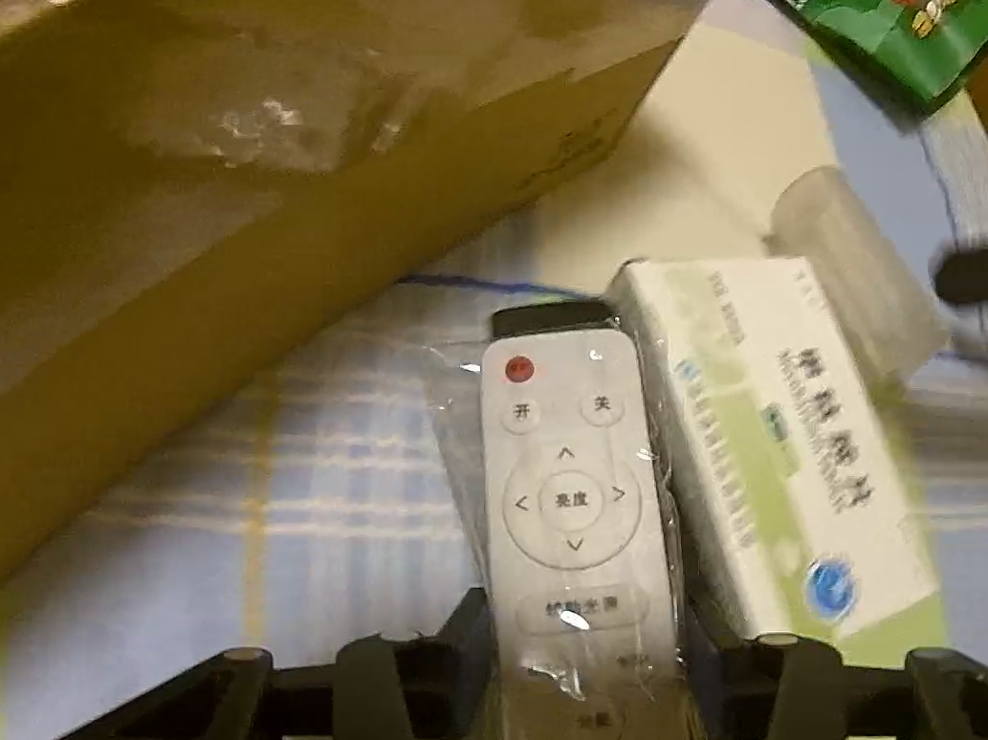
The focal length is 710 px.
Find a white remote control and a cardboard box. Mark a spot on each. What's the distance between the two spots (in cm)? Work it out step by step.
White remote control: at (582, 603), depth ≈ 14.9 cm
Cardboard box: at (120, 206), depth ≈ 8.0 cm
Difference in the image plane ≈ 9.3 cm
Depth difference = 14.9 − 8.0 = 6.9 cm
Straight-line distance = √(difference in the image plane² + depth difference²) = √(9.3² + 6.9²) = 11.6 cm
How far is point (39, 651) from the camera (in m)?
0.125
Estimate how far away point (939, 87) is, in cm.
30.2
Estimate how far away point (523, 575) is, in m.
0.152
